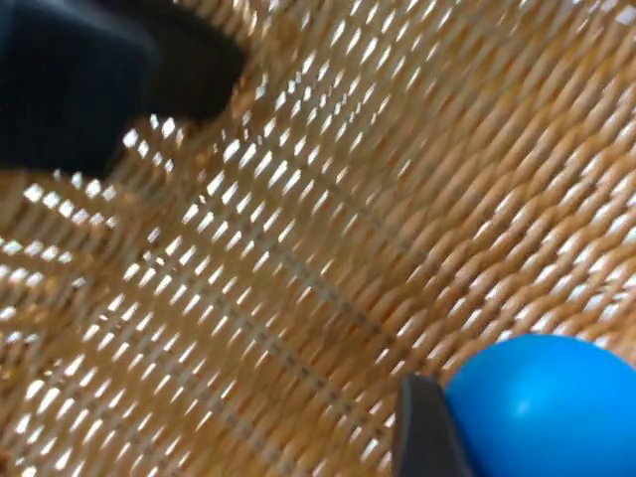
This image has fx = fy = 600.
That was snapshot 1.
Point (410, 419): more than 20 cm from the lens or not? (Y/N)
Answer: N
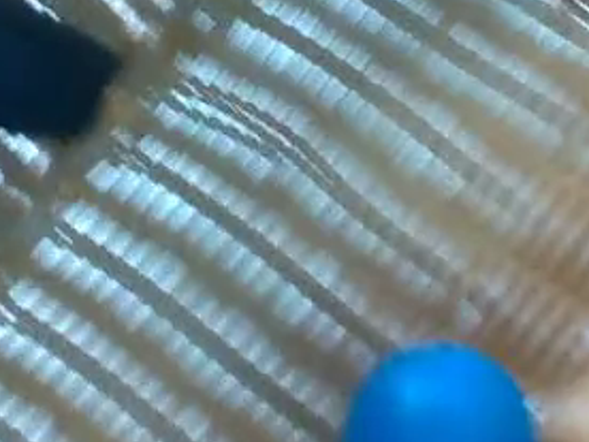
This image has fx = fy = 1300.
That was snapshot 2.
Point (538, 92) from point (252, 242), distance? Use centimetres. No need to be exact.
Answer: 11
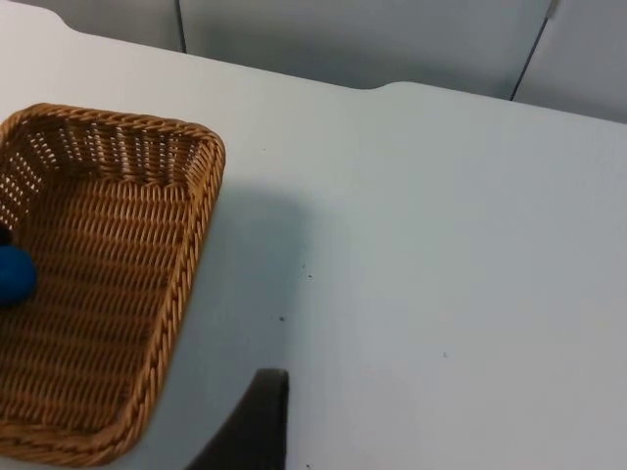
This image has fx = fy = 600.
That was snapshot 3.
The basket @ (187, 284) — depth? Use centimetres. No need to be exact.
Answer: 44
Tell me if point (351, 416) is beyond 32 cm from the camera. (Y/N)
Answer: Y
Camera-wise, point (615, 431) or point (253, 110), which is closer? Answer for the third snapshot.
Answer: point (615, 431)
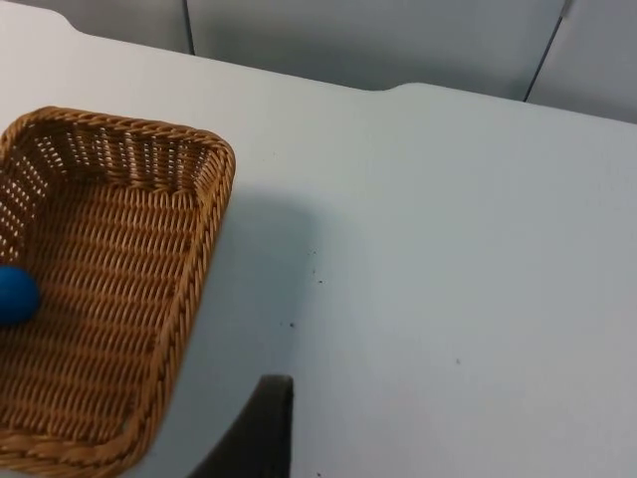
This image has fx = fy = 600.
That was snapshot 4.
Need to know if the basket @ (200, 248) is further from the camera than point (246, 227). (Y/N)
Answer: N
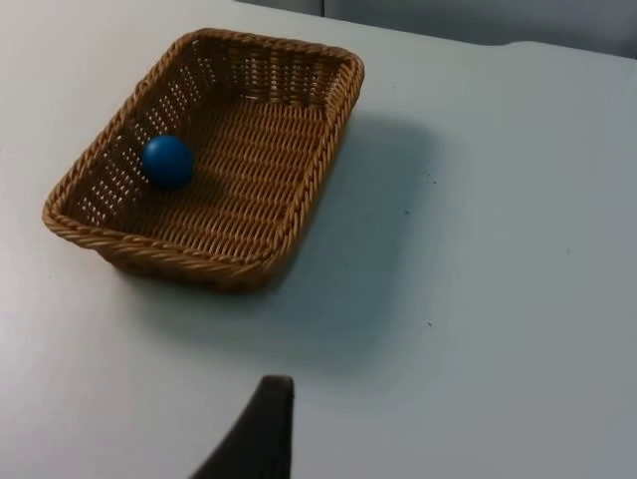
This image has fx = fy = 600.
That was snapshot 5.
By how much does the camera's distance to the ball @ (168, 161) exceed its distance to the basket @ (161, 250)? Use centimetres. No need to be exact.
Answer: 9
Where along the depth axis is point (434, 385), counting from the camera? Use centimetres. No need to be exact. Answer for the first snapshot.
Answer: 11
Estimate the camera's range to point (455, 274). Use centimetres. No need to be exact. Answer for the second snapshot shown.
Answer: 44
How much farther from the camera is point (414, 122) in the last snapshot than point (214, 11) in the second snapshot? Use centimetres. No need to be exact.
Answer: 15
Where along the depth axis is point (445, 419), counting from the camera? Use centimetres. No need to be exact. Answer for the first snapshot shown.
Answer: 10
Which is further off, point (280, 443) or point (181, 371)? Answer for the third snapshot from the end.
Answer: point (181, 371)
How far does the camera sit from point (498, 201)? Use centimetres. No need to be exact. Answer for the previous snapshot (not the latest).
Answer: 60
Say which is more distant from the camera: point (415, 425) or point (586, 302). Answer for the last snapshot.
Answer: point (586, 302)
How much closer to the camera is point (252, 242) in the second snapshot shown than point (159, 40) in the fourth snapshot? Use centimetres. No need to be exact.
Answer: 30
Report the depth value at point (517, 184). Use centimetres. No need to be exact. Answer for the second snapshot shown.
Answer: 45
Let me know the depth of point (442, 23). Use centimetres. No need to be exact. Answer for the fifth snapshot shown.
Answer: 78
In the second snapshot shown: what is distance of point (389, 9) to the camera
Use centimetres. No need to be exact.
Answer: 48
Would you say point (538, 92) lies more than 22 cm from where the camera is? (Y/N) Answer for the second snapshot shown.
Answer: Y
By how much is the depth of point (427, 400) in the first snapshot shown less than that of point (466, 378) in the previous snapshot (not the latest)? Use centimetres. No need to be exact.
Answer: 38
